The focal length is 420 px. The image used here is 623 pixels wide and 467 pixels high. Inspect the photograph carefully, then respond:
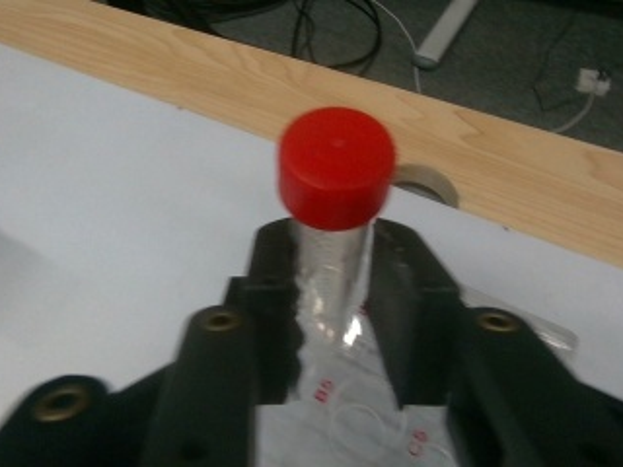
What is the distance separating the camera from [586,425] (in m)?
0.051

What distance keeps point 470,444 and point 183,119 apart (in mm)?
241

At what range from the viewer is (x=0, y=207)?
0.226 m

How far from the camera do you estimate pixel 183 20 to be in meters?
1.321

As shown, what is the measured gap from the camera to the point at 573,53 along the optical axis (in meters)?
1.253

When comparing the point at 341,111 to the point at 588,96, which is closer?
the point at 341,111

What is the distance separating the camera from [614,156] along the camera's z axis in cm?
26.0

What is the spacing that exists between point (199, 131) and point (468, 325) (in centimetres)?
21.9

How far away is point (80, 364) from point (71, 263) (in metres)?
0.054

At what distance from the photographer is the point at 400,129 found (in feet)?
0.909

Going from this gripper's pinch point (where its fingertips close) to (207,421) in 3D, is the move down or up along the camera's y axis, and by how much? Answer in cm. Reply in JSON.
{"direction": "down", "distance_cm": 1.6}

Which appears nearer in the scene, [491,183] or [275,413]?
[275,413]

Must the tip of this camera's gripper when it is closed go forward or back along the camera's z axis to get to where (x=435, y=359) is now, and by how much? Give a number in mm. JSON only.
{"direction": "back", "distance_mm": 36}

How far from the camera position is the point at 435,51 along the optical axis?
123.1cm

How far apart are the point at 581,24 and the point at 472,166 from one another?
1.422m

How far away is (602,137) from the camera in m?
1.077

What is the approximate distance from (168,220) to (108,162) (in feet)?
0.199

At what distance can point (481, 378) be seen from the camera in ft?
0.199

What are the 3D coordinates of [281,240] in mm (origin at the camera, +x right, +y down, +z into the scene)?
(-6, 1, 87)

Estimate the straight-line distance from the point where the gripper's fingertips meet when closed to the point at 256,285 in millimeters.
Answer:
42

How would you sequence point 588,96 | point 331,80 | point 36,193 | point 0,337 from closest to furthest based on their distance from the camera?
point 0,337 → point 36,193 → point 331,80 → point 588,96

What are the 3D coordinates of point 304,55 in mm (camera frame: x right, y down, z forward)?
(-22, -546, 1295)

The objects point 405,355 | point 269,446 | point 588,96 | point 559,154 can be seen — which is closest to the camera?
point 405,355

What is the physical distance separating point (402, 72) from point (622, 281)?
1.152 m

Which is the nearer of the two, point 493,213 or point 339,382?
point 339,382

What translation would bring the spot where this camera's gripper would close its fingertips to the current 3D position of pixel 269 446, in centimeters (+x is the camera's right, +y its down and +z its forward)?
(-1.9, 7.4, 4.6)

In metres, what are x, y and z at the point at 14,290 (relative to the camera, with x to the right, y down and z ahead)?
(-0.145, 0.028, 0.199)
